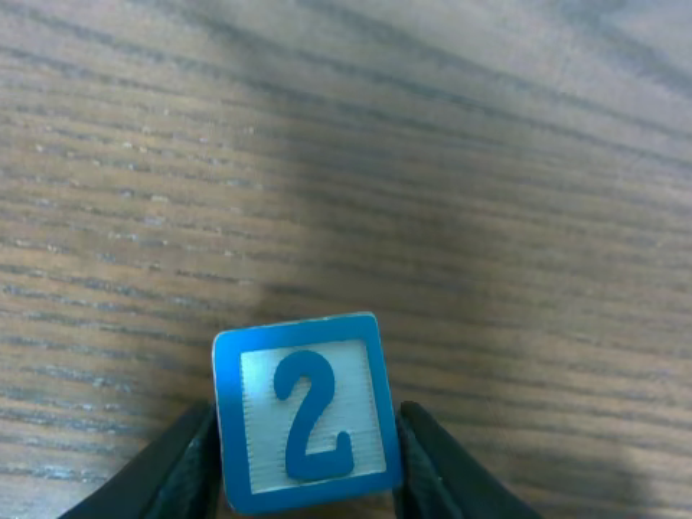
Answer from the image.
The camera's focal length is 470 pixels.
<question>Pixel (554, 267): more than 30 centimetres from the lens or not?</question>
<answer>No.</answer>
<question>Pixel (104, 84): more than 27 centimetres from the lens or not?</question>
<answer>No.</answer>
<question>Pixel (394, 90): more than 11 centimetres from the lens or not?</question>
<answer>Yes.</answer>
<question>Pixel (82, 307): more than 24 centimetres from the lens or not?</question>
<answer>No.</answer>
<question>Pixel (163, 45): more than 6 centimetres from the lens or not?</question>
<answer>Yes.</answer>
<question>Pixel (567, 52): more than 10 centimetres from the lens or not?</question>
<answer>Yes.</answer>
